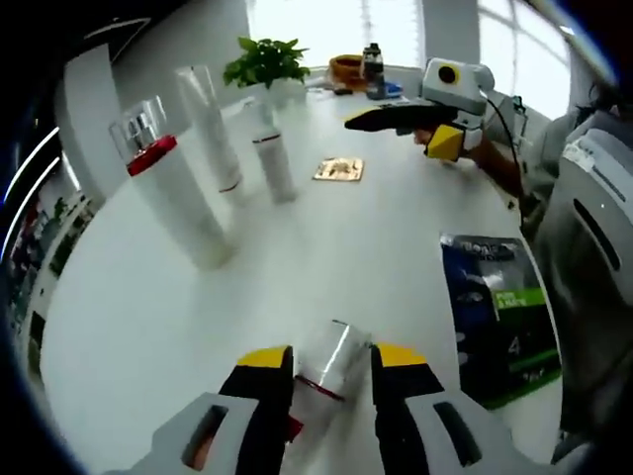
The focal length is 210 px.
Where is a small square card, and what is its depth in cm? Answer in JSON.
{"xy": [338, 169], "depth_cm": 27.8}
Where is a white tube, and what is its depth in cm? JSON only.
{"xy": [212, 128], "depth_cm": 16.5}
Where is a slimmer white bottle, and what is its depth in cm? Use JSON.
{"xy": [273, 158], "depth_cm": 19.8}
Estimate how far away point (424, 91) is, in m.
0.186
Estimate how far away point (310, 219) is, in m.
0.220
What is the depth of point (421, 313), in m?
0.142
